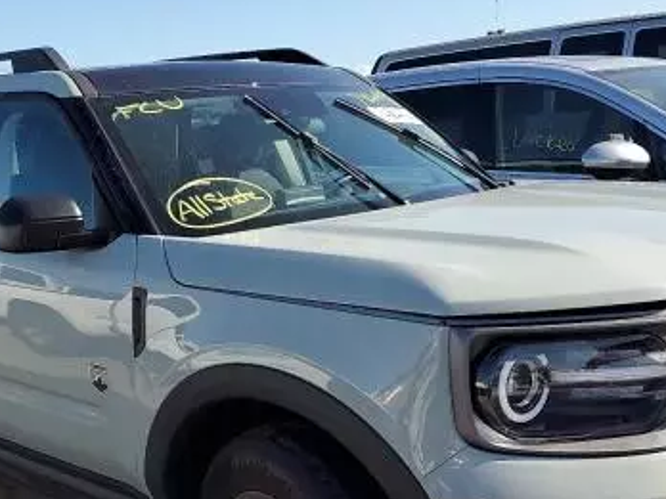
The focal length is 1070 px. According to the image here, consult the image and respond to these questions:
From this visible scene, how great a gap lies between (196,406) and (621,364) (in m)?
1.18

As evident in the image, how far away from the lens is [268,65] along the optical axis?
4.01 meters

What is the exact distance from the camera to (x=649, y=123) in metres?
5.42

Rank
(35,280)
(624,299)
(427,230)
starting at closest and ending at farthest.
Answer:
(624,299) < (427,230) < (35,280)

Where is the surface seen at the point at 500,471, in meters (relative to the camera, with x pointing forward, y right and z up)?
(2.28, 0.36, -0.48)

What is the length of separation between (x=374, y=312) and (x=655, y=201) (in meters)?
1.27

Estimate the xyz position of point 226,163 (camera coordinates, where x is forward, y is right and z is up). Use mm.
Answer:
(3451, -341, 276)

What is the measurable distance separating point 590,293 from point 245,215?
1239 millimetres

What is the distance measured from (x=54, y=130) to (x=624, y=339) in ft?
6.94

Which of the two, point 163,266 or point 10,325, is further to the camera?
point 10,325

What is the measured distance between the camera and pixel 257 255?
2.84m

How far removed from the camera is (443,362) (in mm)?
2339

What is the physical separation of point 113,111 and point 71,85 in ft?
0.73

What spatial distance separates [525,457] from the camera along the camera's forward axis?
2.28 m

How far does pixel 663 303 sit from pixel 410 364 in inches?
22.6

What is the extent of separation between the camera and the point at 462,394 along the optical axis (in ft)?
7.59

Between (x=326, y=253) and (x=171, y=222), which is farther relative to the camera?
(x=171, y=222)

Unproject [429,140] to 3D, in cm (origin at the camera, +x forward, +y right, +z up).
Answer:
(407, 37, 41)

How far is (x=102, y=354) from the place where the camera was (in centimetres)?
326

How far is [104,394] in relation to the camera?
3.29 meters

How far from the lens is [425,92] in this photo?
21.6ft

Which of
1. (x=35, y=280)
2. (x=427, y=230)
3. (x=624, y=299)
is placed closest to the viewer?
(x=624, y=299)

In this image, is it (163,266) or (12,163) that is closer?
(163,266)
